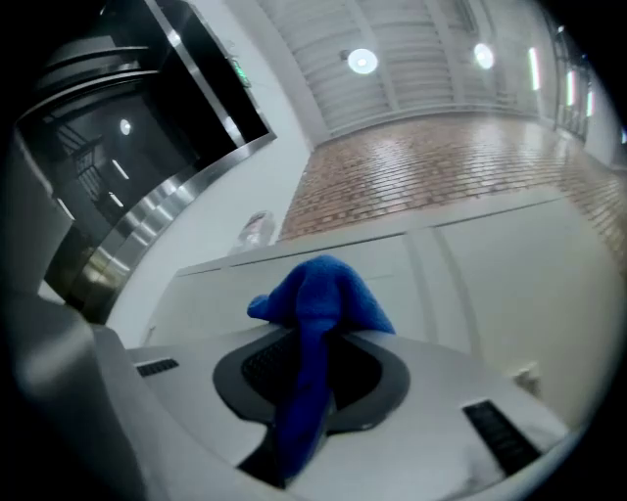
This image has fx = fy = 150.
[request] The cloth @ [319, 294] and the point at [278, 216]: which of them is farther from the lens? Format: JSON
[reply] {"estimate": "point at [278, 216]"}
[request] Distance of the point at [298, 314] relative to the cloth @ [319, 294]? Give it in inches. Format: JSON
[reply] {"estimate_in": 0.8}
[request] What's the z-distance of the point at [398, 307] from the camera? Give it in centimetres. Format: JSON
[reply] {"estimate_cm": 10.2}
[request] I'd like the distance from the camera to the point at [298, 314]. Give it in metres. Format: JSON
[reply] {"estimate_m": 0.094}
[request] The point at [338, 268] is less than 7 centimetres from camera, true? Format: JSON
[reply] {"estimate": false}
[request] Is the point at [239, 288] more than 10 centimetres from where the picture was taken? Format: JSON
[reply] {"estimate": true}
